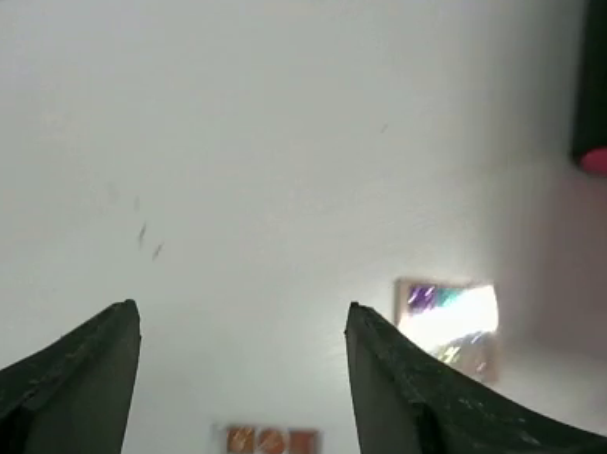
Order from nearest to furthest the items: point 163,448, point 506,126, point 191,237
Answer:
point 163,448 → point 191,237 → point 506,126

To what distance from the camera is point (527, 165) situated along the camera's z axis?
0.455m

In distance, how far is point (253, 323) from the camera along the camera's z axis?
1.380 ft

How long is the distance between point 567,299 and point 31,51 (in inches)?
17.11

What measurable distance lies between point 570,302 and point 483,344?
0.070m

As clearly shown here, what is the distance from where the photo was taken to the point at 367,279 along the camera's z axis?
1.415 ft

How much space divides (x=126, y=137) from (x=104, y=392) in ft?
1.166

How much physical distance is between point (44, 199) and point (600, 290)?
402mm

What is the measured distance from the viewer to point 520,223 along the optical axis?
445 mm

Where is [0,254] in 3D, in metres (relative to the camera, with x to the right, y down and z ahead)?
(-0.216, 0.020, 0.421)

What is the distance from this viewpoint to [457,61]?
46.9 centimetres

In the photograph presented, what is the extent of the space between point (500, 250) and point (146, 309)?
0.833ft

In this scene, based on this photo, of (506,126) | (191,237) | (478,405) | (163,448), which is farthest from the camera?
(506,126)

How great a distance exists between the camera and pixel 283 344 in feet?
1.374

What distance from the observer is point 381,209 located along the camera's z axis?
44.2 centimetres

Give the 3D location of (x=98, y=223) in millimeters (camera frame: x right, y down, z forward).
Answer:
(-148, -2, 430)

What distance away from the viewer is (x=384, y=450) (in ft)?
0.333

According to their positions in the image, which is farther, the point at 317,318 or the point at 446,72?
the point at 446,72

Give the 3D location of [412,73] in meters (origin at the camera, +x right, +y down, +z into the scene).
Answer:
(0.081, -0.116, 0.466)

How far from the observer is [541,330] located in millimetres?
430

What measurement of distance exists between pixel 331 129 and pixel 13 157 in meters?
0.236

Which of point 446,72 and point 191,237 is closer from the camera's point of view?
point 191,237

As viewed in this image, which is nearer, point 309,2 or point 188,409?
point 188,409
